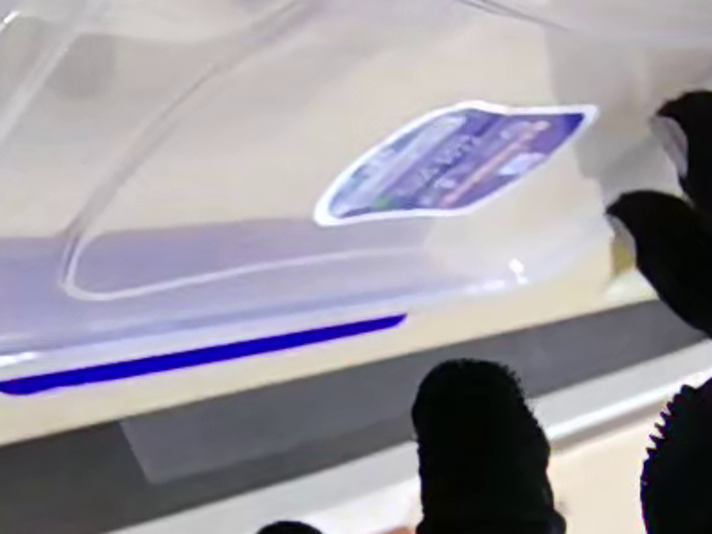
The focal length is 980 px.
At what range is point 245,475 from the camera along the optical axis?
0.579 metres

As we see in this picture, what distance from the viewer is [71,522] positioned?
0.498 meters

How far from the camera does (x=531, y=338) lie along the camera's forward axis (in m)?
0.742

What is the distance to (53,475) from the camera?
50.5 centimetres

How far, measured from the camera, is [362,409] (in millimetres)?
658

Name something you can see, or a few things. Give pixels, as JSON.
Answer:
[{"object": "lid", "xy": [261, 58]}]
